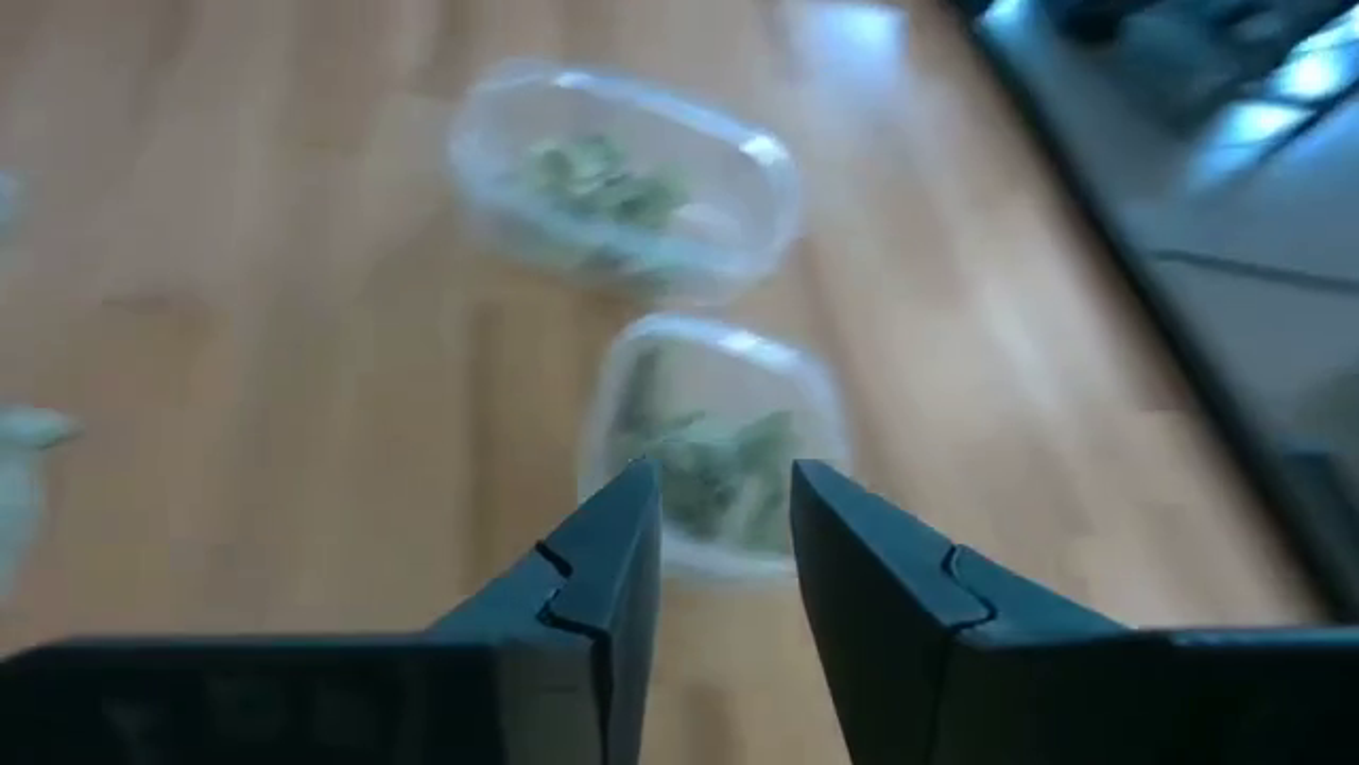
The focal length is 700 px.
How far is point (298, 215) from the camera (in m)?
0.28
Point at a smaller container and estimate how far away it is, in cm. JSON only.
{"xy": [714, 400], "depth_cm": 24.6}
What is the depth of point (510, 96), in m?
0.31
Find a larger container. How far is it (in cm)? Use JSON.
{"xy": [540, 103], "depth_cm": 32.3}
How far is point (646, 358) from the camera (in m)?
0.23
